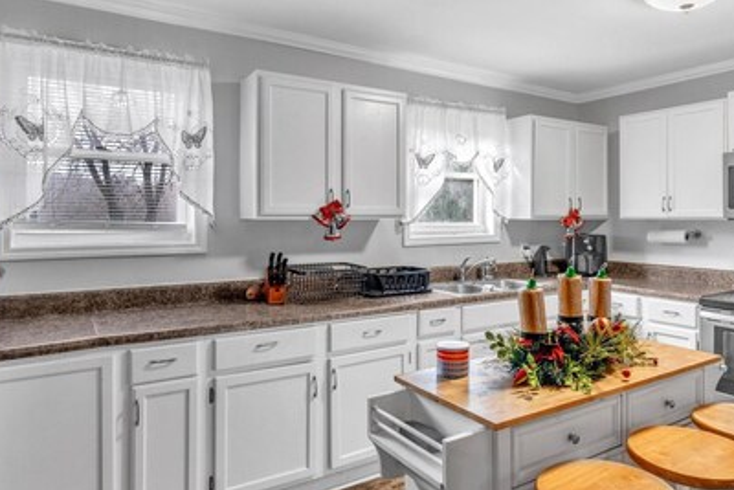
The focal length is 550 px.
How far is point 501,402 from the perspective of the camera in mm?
1596

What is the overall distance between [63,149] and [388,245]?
1.95 metres

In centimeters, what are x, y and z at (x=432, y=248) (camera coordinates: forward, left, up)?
(398, -49, -2)

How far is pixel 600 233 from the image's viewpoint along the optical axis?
15.2 feet

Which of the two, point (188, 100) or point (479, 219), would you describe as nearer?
point (188, 100)

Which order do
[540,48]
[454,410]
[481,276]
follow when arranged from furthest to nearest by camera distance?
[481,276], [540,48], [454,410]

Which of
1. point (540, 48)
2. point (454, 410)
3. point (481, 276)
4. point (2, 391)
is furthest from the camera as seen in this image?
point (481, 276)

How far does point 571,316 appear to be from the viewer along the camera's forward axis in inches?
73.7

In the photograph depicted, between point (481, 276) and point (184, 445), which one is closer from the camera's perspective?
point (184, 445)

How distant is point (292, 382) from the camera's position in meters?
2.81

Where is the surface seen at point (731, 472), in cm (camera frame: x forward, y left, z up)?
(142, -99, -62)

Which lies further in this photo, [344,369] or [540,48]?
[540,48]

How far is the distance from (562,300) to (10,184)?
2456 millimetres

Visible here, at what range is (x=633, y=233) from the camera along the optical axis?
4378 millimetres

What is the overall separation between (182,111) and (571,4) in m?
2.15

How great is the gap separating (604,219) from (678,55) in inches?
60.5

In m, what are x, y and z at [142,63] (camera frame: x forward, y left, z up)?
(2.91, 1.14, 0.94)

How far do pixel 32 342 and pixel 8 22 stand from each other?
1507 mm

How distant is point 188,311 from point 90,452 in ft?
2.52

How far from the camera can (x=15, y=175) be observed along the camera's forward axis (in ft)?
8.70

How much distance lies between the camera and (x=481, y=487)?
1496 mm

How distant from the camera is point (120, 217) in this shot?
2988 millimetres

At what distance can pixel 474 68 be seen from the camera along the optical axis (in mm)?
4008
